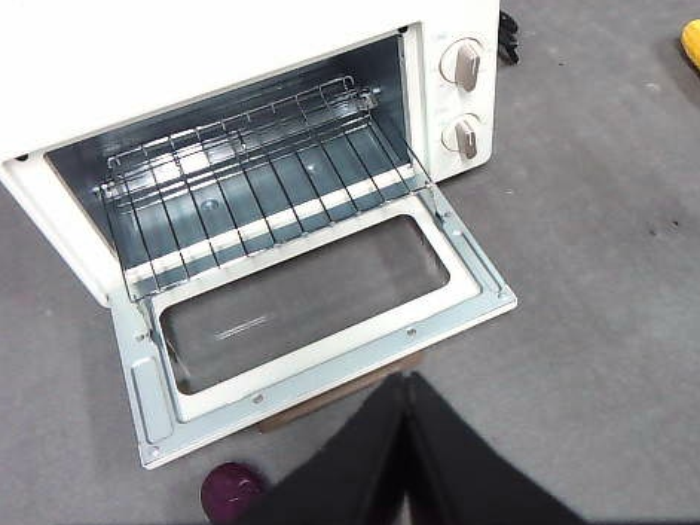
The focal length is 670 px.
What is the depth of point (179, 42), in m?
0.47
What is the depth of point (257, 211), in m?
0.59
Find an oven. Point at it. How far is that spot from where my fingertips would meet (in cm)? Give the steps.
Where the fingertips would meet: at (409, 420), depth ≈ 12.3 cm
Oven: at (229, 159), depth ≈ 63.0 cm
Forward = object depth - fingertip depth = 63.0 - 12.3 = 50.7 cm
Right of the fingertips ≈ -16.3 cm
Down from the fingertips ≈ -12.2 cm
Straight-line distance = √(forward² + right² + down²) = √(50.7² + (-16.3)² + (-12.2)²) = 54.6 cm
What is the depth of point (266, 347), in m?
0.56
